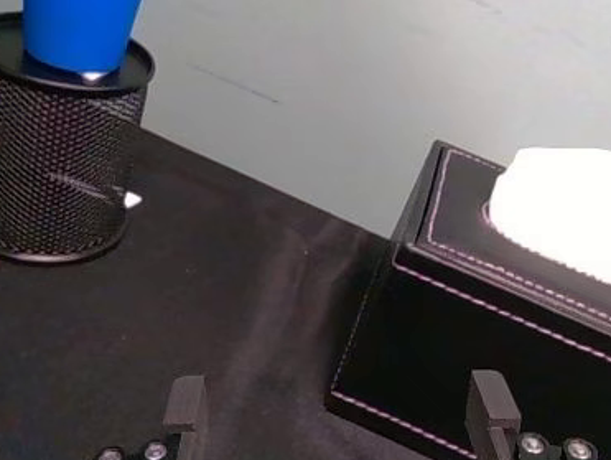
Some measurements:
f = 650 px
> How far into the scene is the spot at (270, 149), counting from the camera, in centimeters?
The z-distance from the camera to the spot at (270, 149) is 73.8 centimeters.
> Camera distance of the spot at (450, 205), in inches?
The spot at (450, 205) has a depth from the camera of 11.5 inches.
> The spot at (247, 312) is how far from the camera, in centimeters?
From the viewpoint of this photo, the spot at (247, 312) is 33.4 centimeters away.
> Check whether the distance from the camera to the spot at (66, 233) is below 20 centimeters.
no
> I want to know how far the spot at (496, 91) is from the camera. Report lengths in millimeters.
Along the camera's viewing axis, the spot at (496, 91) is 628 millimeters out.
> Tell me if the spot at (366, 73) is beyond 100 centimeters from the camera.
no
